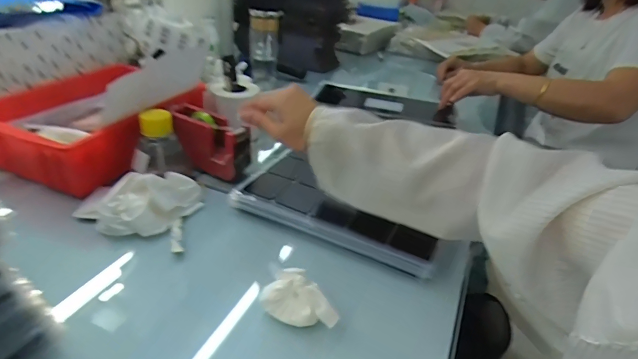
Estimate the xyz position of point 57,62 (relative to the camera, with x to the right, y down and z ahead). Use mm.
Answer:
(-425, -190, 655)

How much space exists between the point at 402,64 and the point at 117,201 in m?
1.125

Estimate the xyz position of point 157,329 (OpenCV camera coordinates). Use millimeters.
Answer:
(-527, 491, 1315)

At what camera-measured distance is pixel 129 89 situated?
715mm

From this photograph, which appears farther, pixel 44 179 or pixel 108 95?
pixel 108 95

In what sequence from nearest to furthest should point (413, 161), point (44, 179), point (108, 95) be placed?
point (413, 161), point (44, 179), point (108, 95)

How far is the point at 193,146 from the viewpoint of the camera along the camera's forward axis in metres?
0.608

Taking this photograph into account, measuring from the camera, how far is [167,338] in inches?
52.09

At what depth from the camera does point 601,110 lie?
75.2cm

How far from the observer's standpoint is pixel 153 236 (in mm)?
486

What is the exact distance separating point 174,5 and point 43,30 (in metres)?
0.478

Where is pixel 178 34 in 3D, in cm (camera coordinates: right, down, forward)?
(-25.0, -25.8, 72.0)

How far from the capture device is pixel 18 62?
60.0 centimetres

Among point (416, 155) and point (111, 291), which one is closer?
point (416, 155)

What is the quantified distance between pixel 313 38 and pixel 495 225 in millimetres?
875

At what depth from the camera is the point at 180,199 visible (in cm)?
53.2

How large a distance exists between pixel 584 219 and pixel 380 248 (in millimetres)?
209

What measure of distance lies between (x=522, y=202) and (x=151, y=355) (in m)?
1.319

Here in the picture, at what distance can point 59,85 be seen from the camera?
66.8 centimetres

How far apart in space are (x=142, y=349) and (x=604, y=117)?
140.2 centimetres

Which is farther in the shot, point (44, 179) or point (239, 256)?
point (239, 256)

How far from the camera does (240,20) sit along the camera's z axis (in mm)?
1211

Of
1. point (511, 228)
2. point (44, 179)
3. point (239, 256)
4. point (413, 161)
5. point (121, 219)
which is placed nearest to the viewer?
point (511, 228)
